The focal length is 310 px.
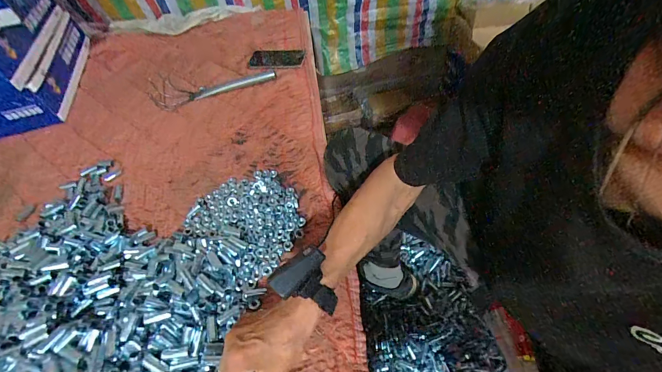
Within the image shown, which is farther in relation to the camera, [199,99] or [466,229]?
[199,99]

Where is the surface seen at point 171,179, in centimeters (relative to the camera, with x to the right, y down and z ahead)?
(-32.0, -1.2, 63.3)

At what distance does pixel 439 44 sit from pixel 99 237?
3.543 ft

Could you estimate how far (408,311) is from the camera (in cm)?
82.3

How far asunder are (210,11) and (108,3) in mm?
260

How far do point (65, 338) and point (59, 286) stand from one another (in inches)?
3.35

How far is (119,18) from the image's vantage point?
0.884 m

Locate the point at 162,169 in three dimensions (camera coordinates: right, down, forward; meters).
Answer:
(-0.345, -0.033, 0.644)

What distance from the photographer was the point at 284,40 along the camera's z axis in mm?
904

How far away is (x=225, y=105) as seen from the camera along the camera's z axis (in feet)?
2.532

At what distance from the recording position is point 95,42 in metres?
0.886

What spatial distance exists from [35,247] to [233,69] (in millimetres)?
570

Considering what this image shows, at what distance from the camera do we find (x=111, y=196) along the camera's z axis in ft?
1.944

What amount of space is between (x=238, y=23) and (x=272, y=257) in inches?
30.33

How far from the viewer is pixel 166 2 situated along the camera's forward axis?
0.889 meters

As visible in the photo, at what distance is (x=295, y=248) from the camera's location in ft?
1.717

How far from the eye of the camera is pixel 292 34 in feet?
2.956

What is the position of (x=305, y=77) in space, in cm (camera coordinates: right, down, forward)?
(-6.6, -28.4, 81.9)

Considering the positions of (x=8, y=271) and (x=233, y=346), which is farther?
(x=8, y=271)

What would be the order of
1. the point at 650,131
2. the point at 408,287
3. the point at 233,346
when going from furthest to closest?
the point at 408,287 → the point at 233,346 → the point at 650,131

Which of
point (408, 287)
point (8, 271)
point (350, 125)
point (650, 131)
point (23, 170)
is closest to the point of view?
point (650, 131)

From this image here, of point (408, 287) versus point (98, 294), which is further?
point (408, 287)

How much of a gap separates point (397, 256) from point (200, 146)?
511 mm
